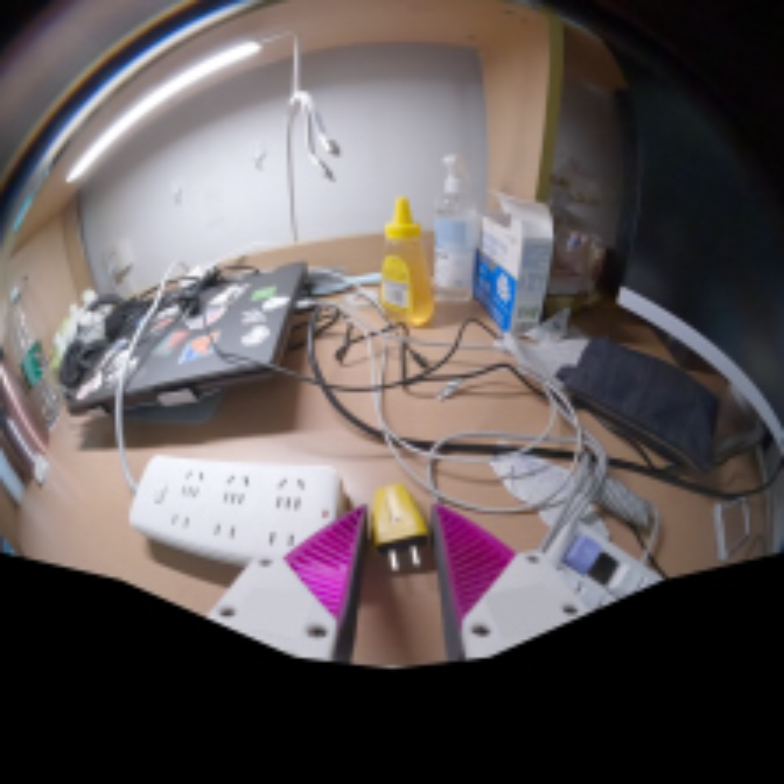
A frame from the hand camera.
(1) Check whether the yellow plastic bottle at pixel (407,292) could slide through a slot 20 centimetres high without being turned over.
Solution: Yes.
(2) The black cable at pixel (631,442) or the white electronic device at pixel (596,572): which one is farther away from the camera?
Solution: The black cable.
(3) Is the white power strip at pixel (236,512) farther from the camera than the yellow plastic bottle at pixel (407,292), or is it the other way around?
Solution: The yellow plastic bottle.
